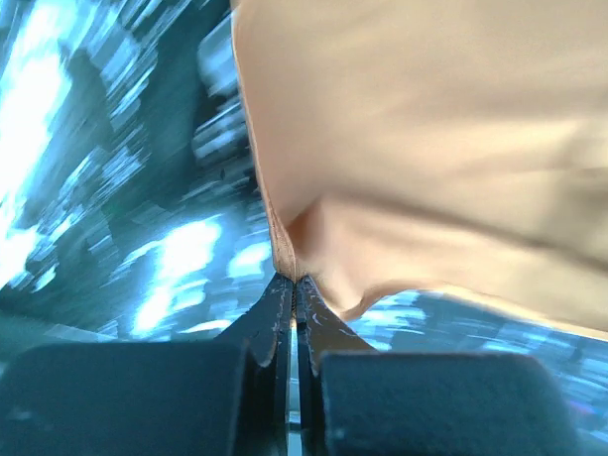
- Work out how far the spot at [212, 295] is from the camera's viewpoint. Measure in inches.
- About 9.4 in.
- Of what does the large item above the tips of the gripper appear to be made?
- Soft fabric
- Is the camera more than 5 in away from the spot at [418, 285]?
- Yes.
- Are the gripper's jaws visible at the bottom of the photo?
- Yes, the gripper's dark jaws are visible at the bottom.
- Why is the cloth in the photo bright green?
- The cloth is not bright green; it is a beige or tan colour.
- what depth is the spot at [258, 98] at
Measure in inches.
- About 5.9 in.
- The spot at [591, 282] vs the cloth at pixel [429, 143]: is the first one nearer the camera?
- No.
